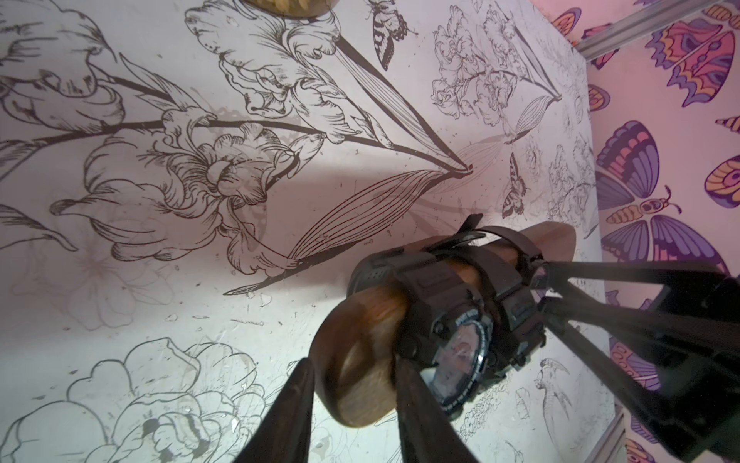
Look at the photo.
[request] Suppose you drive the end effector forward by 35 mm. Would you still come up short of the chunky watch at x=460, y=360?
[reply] No.
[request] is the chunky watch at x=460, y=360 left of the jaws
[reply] No.
